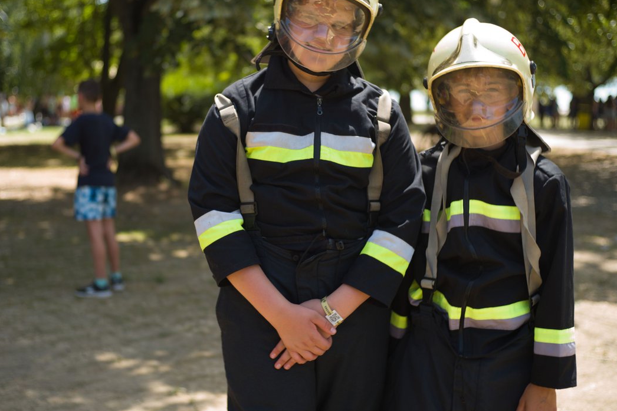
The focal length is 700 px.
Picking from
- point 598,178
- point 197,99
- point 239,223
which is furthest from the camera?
point 197,99

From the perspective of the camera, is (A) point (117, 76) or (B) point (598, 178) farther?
(A) point (117, 76)

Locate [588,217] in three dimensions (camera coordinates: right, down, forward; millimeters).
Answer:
(4293, 181, 10666)

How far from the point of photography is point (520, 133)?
8.05ft

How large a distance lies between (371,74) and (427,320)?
14.2m

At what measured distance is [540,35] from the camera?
34.8ft

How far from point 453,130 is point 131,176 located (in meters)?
11.1

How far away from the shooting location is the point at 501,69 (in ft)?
7.82

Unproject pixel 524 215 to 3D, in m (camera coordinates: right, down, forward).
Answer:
(0.71, 0.03, 2.30)

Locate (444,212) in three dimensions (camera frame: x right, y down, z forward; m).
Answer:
(0.48, 0.02, 2.45)

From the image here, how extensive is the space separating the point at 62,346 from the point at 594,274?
5251 millimetres

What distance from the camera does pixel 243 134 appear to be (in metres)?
2.30

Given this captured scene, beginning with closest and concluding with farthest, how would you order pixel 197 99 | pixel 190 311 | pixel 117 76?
1. pixel 190 311
2. pixel 117 76
3. pixel 197 99

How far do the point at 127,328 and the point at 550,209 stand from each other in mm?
4252

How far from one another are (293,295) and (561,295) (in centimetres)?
88

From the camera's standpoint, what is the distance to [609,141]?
24.1 metres

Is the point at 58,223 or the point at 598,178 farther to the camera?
the point at 598,178

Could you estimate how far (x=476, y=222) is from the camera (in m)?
2.40

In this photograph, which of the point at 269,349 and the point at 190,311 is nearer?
the point at 269,349

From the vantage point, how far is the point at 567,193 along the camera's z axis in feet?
7.66

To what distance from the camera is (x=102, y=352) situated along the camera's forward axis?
17.0ft

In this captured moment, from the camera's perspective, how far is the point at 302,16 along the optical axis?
7.63ft

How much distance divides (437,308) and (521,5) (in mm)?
9289
